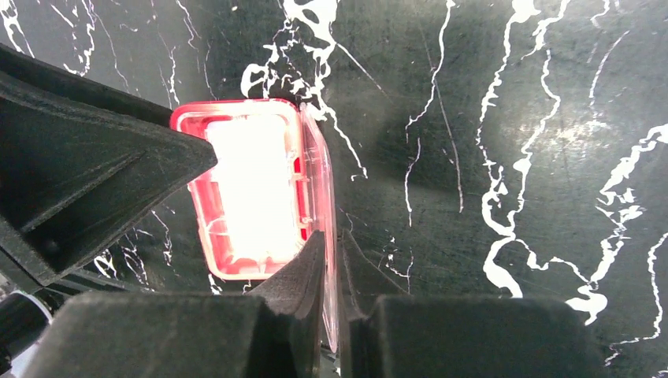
I'd like the distance from the camera to the spot at (x=111, y=261). Tell me briefly.
13.1 inches.
Determine the distance from the case at (x=252, y=181) to the spot at (x=587, y=307). Tell me briefly.
roughly 7.9 inches
which of the case at (x=252, y=181) and the spot at (x=640, y=148) does the camera see from farther away
Tell me briefly.
The case at (x=252, y=181) is deeper.
